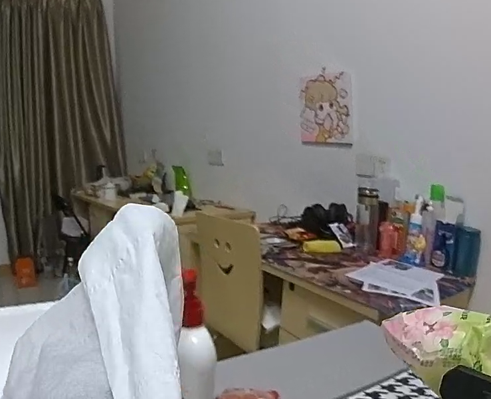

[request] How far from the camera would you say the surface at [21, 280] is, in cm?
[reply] ~292 cm
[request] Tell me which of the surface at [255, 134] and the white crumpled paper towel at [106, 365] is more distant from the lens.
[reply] the surface at [255, 134]
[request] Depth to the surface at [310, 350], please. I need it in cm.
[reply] ~64 cm
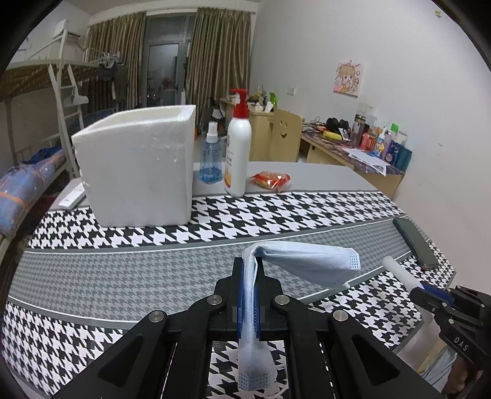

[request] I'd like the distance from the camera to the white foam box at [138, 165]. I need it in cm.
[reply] ~21 cm
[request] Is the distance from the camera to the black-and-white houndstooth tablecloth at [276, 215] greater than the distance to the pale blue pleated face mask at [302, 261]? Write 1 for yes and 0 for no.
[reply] 1
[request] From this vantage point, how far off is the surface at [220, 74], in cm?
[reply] ~285 cm
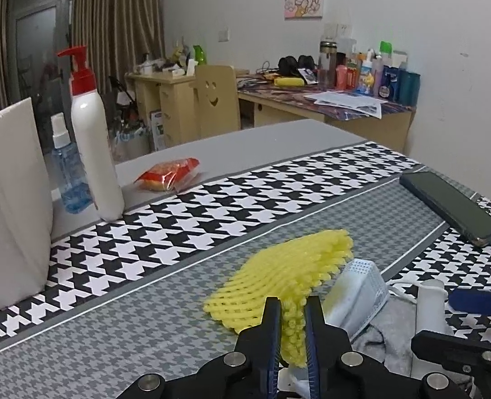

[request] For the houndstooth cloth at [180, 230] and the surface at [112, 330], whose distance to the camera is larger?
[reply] the houndstooth cloth at [180, 230]
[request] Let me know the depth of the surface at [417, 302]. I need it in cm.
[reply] ~17 cm
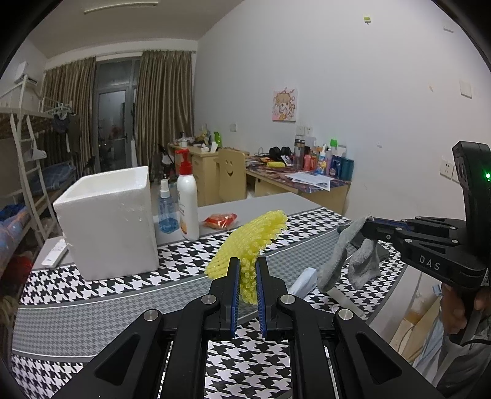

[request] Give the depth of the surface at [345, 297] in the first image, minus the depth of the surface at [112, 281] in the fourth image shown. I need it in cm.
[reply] 66 cm
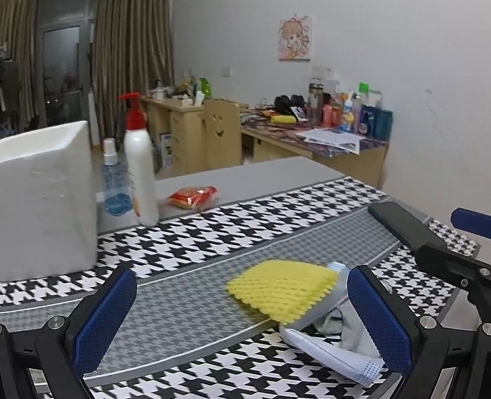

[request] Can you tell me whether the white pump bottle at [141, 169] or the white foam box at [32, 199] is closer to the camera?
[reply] the white foam box
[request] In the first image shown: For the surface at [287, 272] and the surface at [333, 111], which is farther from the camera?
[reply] the surface at [333, 111]
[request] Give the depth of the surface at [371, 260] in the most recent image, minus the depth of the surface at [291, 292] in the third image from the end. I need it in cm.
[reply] 21 cm
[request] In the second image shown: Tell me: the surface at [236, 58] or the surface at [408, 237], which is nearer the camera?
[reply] the surface at [408, 237]
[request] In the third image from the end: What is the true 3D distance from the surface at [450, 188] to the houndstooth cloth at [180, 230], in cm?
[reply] ~36 cm
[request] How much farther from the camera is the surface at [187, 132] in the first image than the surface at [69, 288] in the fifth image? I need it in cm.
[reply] 252 cm
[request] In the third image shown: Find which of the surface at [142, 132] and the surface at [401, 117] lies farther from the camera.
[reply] the surface at [142, 132]
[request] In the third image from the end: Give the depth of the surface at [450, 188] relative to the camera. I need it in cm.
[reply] ~32 cm
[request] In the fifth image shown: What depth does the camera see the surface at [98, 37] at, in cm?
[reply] ~258 cm
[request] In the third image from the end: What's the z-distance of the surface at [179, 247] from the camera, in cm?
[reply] ~26 cm
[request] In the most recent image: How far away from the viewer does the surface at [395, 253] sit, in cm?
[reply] ~33 cm
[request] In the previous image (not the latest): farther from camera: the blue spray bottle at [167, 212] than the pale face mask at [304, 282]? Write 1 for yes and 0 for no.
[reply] 1
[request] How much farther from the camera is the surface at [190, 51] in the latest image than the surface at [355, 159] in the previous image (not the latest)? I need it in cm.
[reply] 166 cm
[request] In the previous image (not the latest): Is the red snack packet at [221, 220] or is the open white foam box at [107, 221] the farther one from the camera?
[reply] the red snack packet
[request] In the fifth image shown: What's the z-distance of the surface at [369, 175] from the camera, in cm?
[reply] ~109 cm
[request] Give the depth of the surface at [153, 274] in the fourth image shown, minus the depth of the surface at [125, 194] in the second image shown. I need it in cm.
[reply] 8 cm
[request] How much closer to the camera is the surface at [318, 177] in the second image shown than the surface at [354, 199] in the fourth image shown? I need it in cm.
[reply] 66 cm
